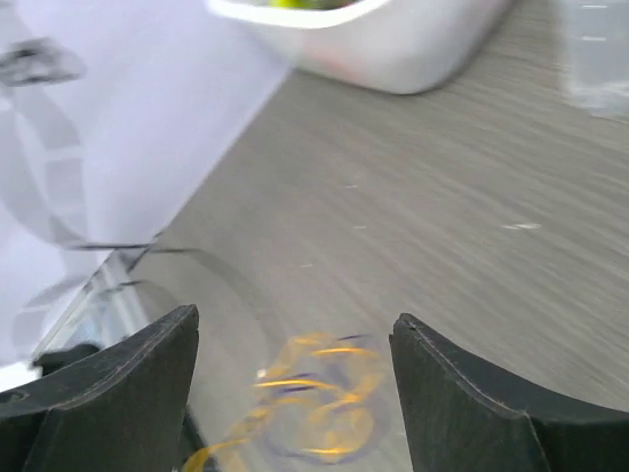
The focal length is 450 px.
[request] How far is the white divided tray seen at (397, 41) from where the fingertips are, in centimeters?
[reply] Estimated at 35.9 cm.
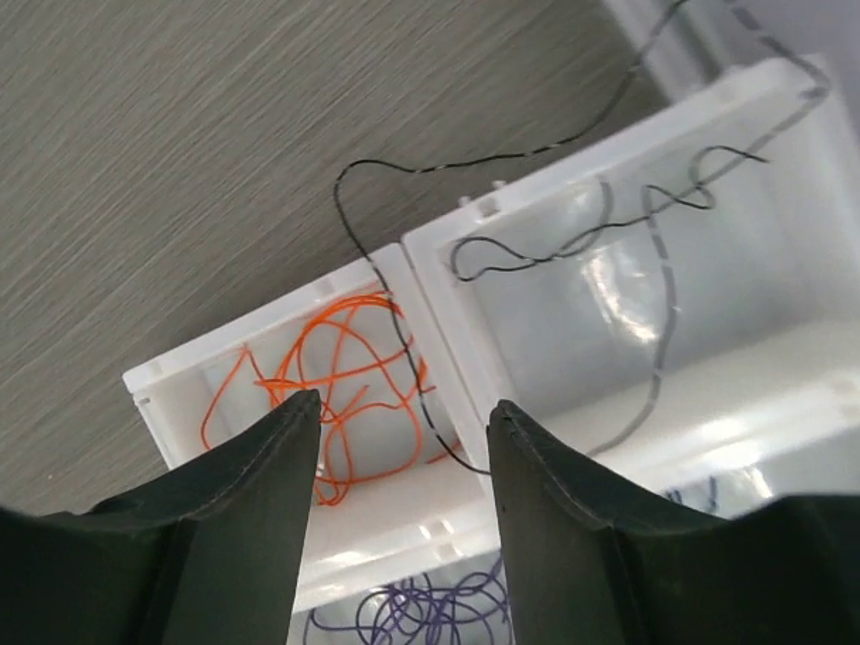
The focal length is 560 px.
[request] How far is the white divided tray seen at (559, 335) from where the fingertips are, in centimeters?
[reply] Estimated at 15.6 cm.
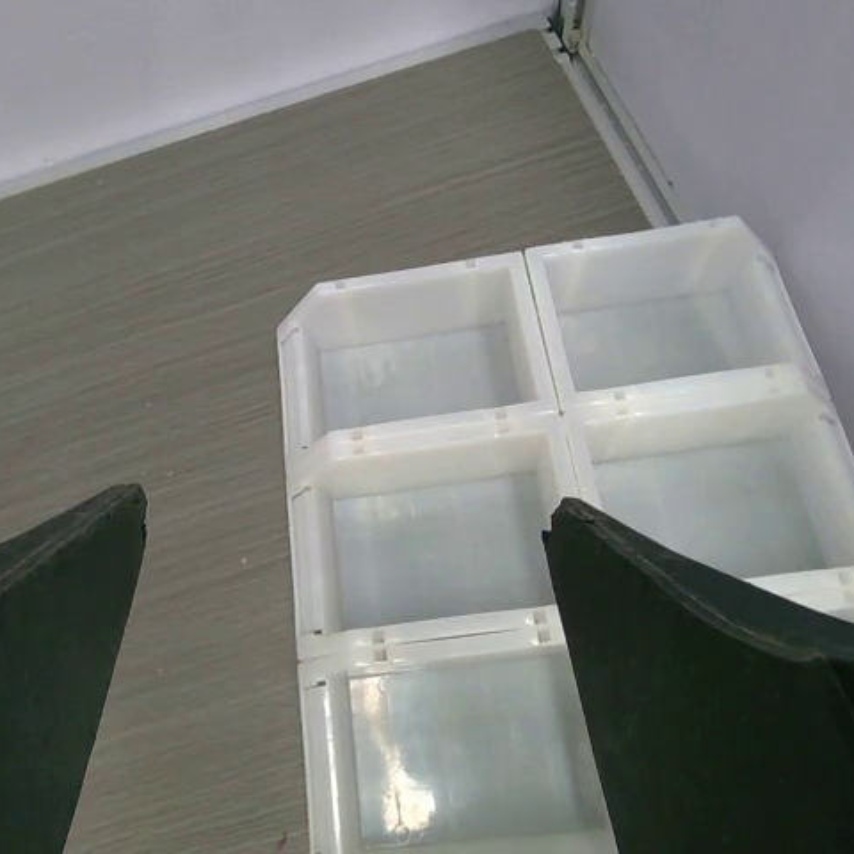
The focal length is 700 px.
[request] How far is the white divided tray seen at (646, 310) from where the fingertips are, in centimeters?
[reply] Estimated at 44.0 cm.
